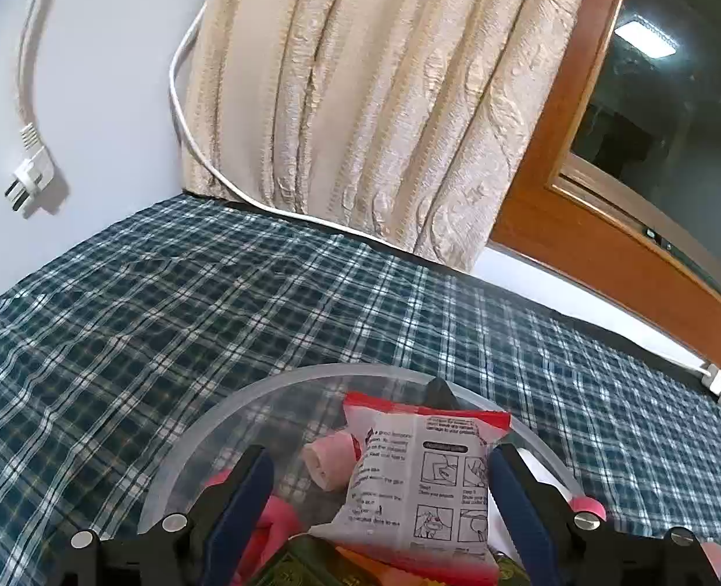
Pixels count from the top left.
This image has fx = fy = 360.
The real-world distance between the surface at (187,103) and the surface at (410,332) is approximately 403 mm.
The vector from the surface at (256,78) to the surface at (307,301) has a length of 276 mm.
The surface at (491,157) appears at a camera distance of 381 mm.
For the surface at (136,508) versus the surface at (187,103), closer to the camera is the surface at (136,508).
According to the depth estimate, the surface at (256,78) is 354 mm from the camera.
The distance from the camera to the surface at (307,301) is 314 mm.
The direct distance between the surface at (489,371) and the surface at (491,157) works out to 249 mm.
